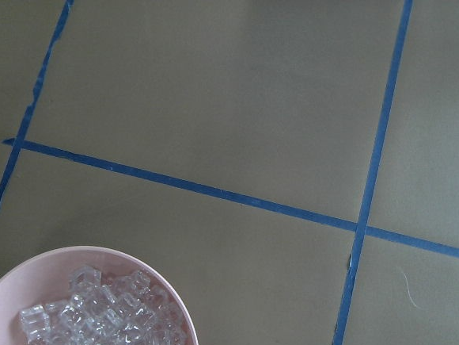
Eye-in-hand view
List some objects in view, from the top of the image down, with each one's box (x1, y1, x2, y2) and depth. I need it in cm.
1. clear plastic cube: [69, 265, 101, 293], 36.2 cm
2. clear plastic cube: [130, 270, 150, 297], 35.9 cm
3. clear plastic cube: [145, 286, 169, 311], 35.9 cm
4. clear plastic cube: [83, 286, 117, 316], 35.8 cm
5. clear plastic cube: [116, 293, 141, 318], 35.7 cm
6. clear plastic cube: [59, 294, 88, 332], 35.3 cm
7. clear plastic cube: [44, 300, 68, 326], 35.6 cm
8. clear plastic cube: [159, 302, 184, 327], 35.6 cm
9. clear plastic cube: [131, 304, 158, 330], 35.5 cm
10. clear plastic cube: [20, 305, 50, 343], 35.0 cm
11. clear plastic cube: [94, 309, 124, 340], 35.2 cm

